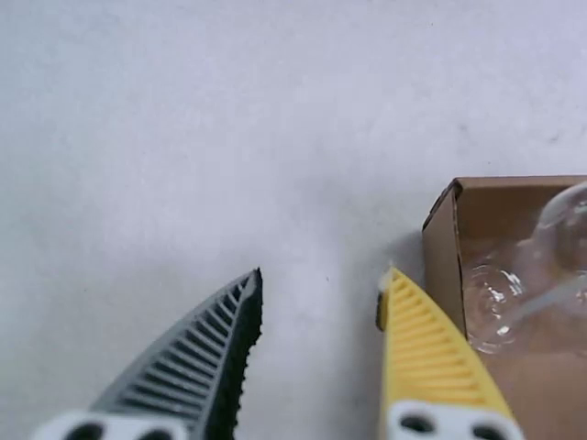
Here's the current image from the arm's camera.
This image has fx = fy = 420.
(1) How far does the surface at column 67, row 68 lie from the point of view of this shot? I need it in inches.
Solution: 9.3 in
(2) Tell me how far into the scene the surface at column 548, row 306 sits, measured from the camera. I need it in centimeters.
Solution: 18.0 cm
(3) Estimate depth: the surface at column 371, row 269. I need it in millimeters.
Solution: 197 mm
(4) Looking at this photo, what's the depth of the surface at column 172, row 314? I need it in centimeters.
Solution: 19.2 cm
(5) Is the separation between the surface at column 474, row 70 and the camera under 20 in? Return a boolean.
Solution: true
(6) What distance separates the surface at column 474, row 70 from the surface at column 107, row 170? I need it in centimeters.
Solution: 20.6 cm
